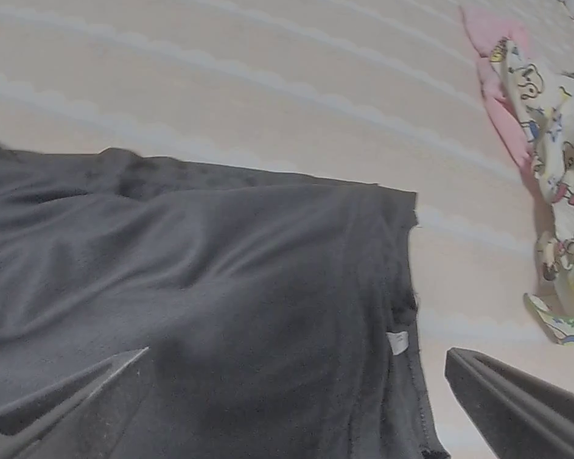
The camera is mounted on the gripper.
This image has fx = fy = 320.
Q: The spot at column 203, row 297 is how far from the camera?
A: Roughly 141 millimeters.
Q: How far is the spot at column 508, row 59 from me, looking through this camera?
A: Roughly 270 millimeters.
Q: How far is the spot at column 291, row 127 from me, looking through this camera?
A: Roughly 217 millimeters.
